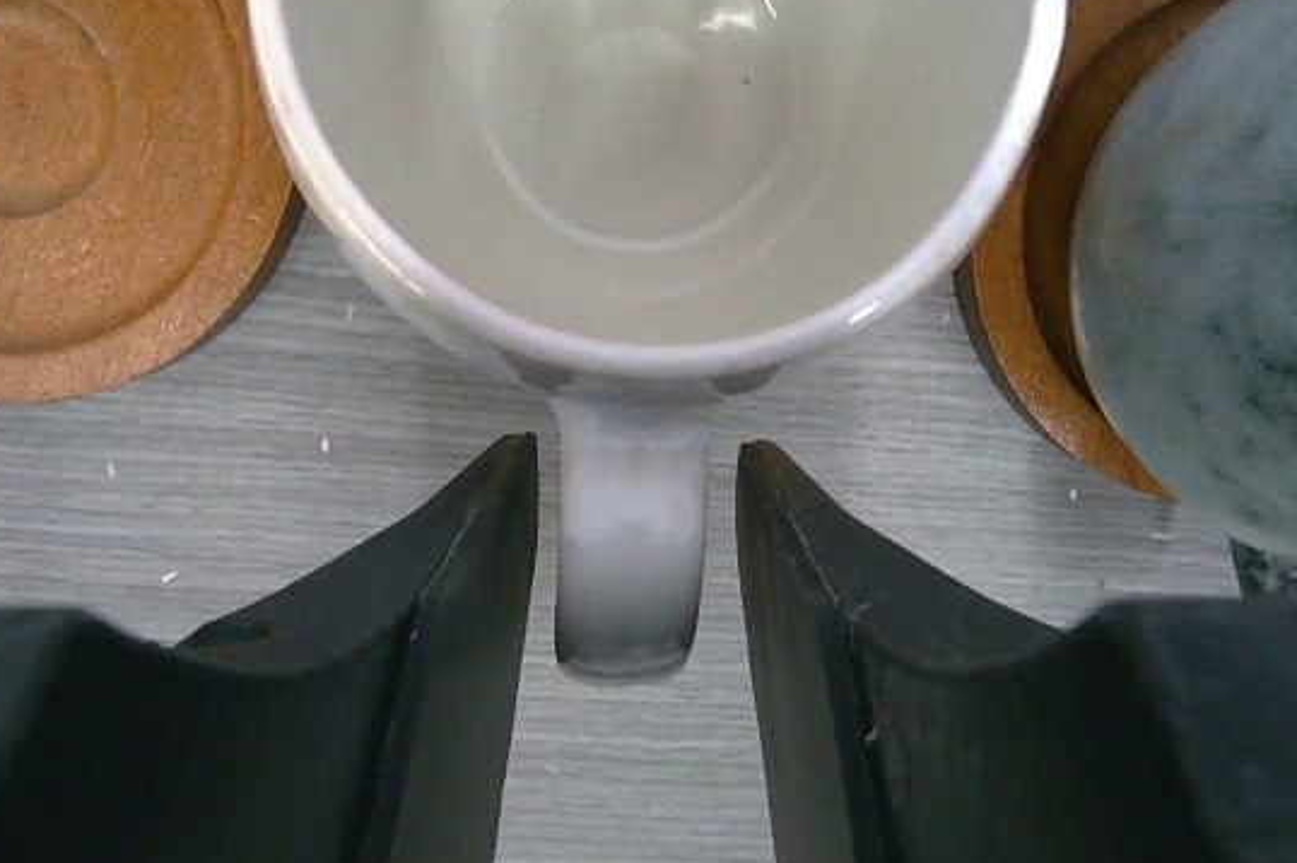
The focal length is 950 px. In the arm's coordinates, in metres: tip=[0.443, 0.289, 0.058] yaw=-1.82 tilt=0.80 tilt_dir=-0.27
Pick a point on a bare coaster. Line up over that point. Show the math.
Bare coaster: pixel (47, 83)
Going straight down, the gripper lands at: (633, 459)
Error right in the picture ≈ -0.108 m
Error up in the picture ≈ 0.064 m
Picture right, in the arm's axes = (cos(yaw), sin(yaw)) = (cos(-1.82), sin(-1.82)) = (-0.247, -0.969)
Picture up, in the arm's axes = (-sin(yaw), cos(yaw)) = (0.969, -0.247)
Move = error right * picture right + error up * picture up = -0.108 * (-0.247, -0.969) + 0.064 * (0.969, -0.247) = (0.089, 0.089) m
New position = tip + move = (0.443, 0.289) + (0.089, 0.089) = (0.532, 0.378) m
Length of the move = sqrt(0.089^2 + 0.089^2) = 0.126 m
Already lined up (within 0.02 m)? 0.126 >= 0.02, so no
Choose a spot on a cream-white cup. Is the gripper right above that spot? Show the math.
Cream-white cup: pixel (656, 47)
Going straight down, the gripper lands at: (633, 459)
Error right in the picture ≈ 0.004 m
Error up in the picture ≈ 0.069 m
Picture right, in the arm's axes = (cos(yaw), sin(yaw)) = (cos(-1.82), sin(-1.82)) = (-0.247, -0.969)
Picture up, in the arm's axes = (-sin(yaw), cos(yaw)) = (0.969, -0.247)
Move = error right * picture right + error up * picture up = 0.004 * (-0.247, -0.969) + 0.069 * (0.969, -0.247) = (0.066, -0.021) m
New position = tip + move = (0.443, 0.289) + (0.066, -0.021) = (0.509, 0.268) m
Length of the move = sqrt(0.066^2 + (-0.021)^2) = 0.069 m
Lined up (within 0.02 m)? 0.069 >= 0.02, so no
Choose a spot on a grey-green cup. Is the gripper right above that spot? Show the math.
Grey-green cup: pixel (1264, 263)
Going straight down, the gripper lands at: (633, 459)
Error right in the picture ≈ 0.073 m
Error up in the picture ≈ 0.031 m
Picture right, in the arm's axes = (cos(yaw), sin(yaw)) = (cos(-1.82), sin(-1.82)) = (-0.247, -0.969)
Picture up, in the arm's axes = (-sin(yaw), cos(yaw)) = (0.969, -0.247)
Move = error right * picture right + error up * picture up = 0.073 * (-0.247, -0.969) + 0.031 * (0.969, -0.247) = (0.012, -0.078) m
New position = tip + move = (0.443, 0.289) + (0.012, -0.078) = (0.455, 0.211) m
Length of the move = sqrt(0.012^2 + (-0.078)^2) = 0.079 m
Lined up (within 0.02 m)? 0.079 >= 0.02, so no
